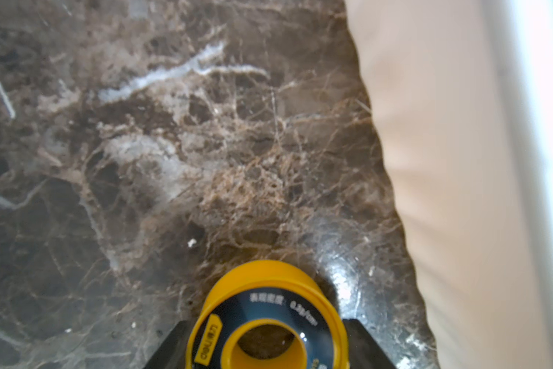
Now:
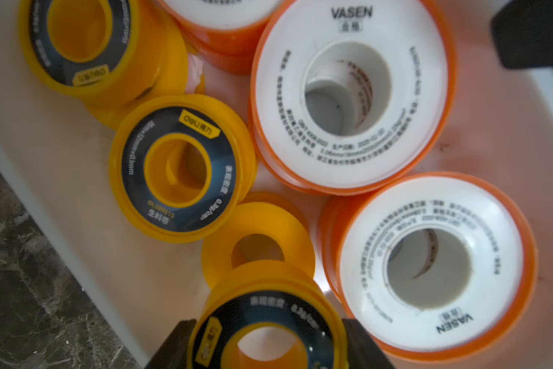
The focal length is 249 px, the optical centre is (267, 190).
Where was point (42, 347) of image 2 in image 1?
[84, 324]
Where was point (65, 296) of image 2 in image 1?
[154, 248]
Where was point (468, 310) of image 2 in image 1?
out of view
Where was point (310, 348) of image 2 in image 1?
moved
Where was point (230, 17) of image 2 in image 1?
out of view
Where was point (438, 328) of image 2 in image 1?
out of view
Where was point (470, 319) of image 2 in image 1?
out of view
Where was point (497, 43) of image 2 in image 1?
moved
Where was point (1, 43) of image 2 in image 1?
out of view
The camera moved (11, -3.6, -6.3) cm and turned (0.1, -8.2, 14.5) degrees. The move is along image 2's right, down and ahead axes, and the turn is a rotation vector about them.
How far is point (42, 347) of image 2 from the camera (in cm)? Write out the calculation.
Same point in image 1: (84, 324)
Lens distortion: small, but non-square pixels can throw off triangulation
Depth by eye ~ 16.8 cm
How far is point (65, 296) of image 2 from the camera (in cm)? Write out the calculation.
Same point in image 1: (154, 248)
Lens distortion: small, but non-square pixels can throw off triangulation
Depth by eye ~ 16.3 cm
